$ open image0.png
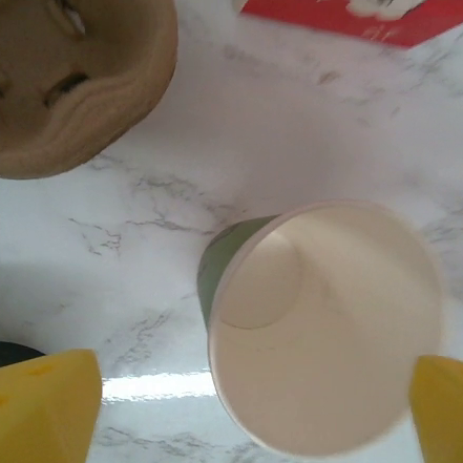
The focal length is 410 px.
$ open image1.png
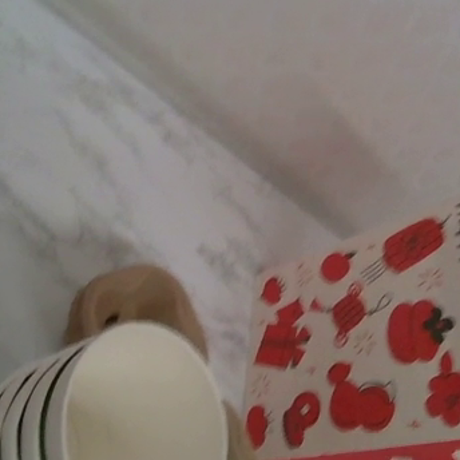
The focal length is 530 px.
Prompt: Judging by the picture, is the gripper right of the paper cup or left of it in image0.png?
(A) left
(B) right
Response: A

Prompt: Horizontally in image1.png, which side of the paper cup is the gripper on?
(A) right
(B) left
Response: A

